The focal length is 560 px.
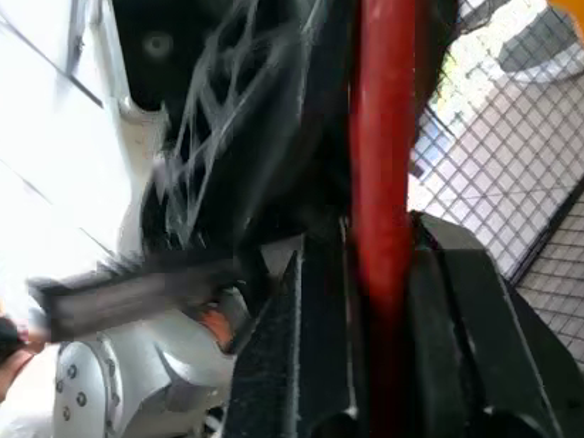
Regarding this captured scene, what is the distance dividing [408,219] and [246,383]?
2.7 cm

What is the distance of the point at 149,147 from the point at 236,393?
0.113m

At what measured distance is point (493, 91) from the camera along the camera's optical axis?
654mm

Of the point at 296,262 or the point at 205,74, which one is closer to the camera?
the point at 296,262

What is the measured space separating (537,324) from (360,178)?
2.7 centimetres

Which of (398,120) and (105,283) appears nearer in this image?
(398,120)

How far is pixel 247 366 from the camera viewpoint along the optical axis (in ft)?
0.213

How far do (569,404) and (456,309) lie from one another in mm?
15

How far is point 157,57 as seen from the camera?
0.162 m

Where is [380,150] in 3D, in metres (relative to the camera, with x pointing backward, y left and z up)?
(-0.064, -0.010, 0.008)

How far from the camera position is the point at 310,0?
7.3 centimetres

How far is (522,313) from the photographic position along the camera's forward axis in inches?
2.59

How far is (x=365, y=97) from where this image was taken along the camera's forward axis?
0.067 metres

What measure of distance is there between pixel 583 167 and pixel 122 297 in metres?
0.372

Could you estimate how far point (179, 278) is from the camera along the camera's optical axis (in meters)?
0.108

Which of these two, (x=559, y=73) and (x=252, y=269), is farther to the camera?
(x=559, y=73)

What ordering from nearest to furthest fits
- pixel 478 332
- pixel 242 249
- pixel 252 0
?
pixel 478 332, pixel 252 0, pixel 242 249

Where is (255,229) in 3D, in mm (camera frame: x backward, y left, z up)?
(-106, 7, -2)

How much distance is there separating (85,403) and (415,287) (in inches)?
6.98

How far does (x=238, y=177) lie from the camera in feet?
0.313

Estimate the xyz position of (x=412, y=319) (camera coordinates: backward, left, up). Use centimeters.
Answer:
(-6.6, -1.4, -1.2)

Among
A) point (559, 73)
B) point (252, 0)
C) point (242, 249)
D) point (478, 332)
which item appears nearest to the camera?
point (478, 332)

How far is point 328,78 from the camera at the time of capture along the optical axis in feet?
0.242
